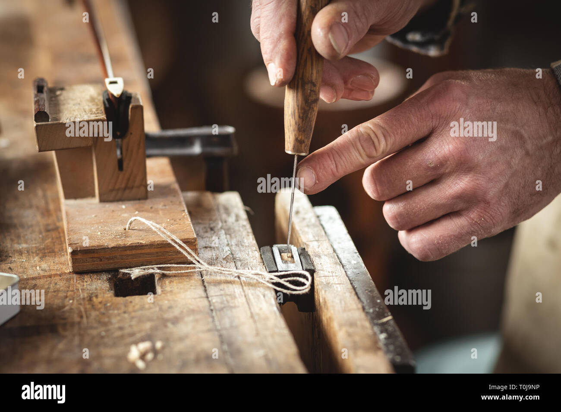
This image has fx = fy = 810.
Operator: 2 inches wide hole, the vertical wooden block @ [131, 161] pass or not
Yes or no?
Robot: yes
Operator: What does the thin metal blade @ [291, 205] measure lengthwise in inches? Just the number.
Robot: 2.3
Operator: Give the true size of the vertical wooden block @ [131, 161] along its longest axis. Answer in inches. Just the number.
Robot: 2.6
